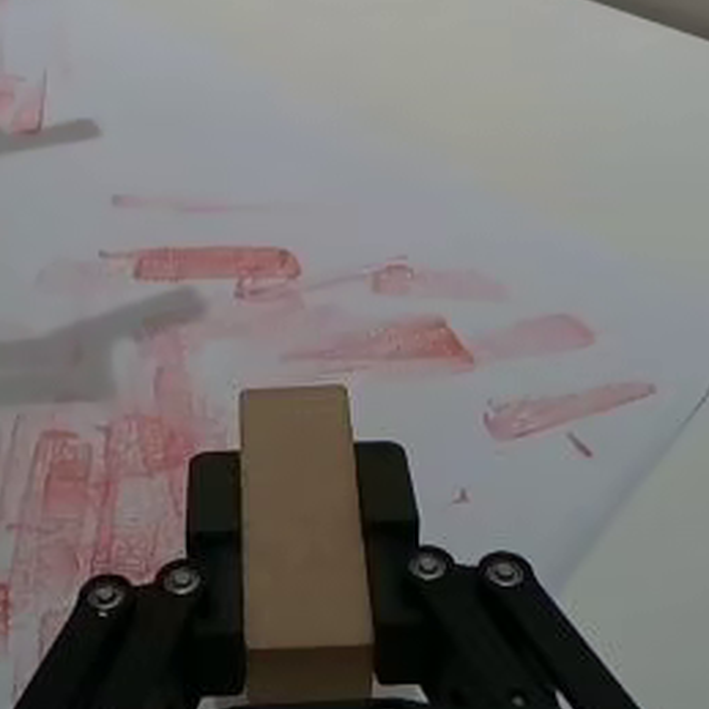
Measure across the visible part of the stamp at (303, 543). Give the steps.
True size ≈ 1.7 cm
Edges: (241, 546), (361, 541)
Size in pixels = √((361 − 241)² + (546 − 541)²) = 120 px
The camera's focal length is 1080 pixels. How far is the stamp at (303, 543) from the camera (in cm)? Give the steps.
Depth = focal length × true size ÷ size in pixels = 1080 × 1.7 ÷ 120 = 15.3 cm
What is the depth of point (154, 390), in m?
0.249
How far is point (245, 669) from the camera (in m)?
0.140
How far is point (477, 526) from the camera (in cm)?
22.1
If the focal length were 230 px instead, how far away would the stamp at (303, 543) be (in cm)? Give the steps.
Depth = focal length × true size ÷ size in pixels = 230 × 1.7 ÷ 120 = 3.3 cm
